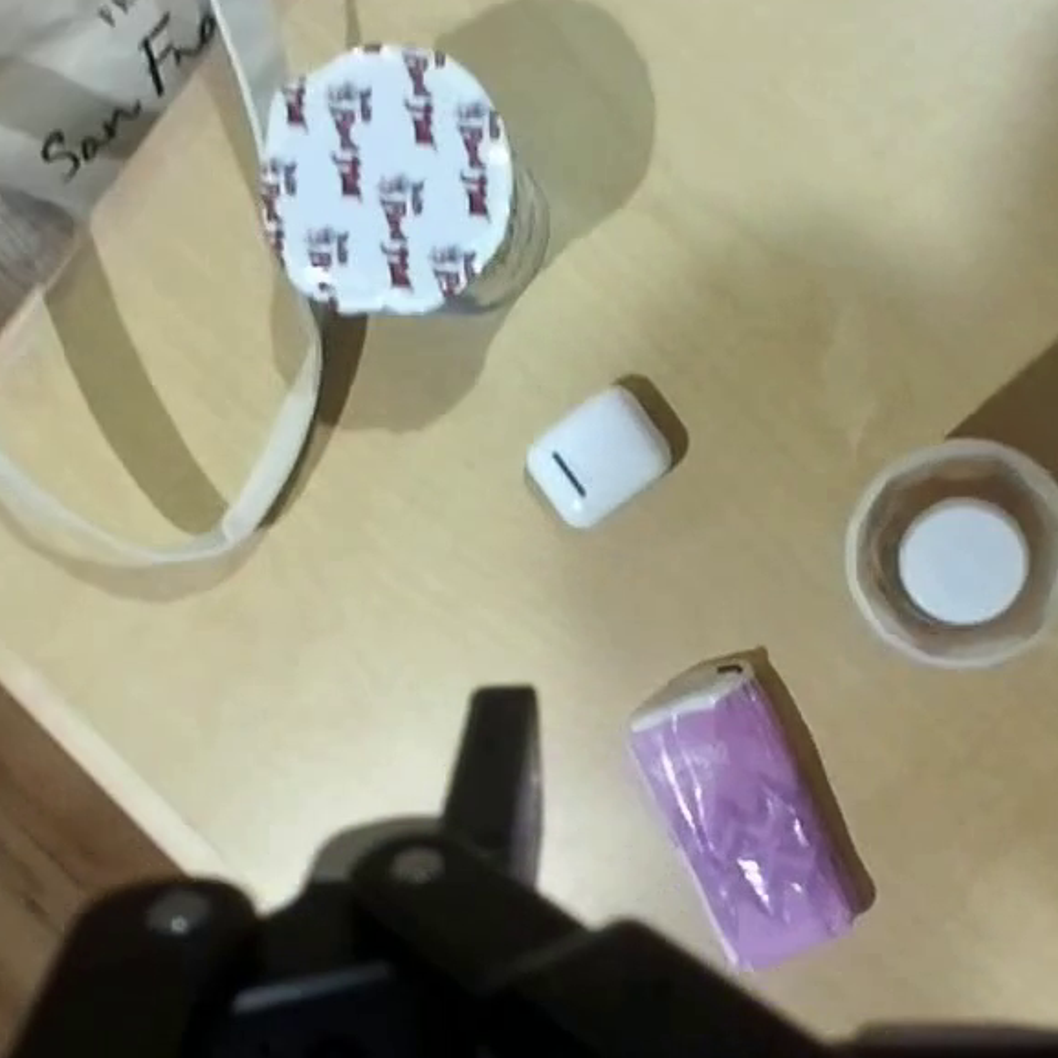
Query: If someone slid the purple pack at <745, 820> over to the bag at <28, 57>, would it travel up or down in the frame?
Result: up
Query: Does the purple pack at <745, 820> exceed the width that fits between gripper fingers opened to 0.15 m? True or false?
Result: False.
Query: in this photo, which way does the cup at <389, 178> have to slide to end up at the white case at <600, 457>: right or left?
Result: right
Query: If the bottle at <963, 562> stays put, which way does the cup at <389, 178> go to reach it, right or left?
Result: right
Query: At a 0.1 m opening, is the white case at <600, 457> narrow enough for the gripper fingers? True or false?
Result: True.
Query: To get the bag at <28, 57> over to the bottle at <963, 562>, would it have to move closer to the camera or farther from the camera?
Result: closer
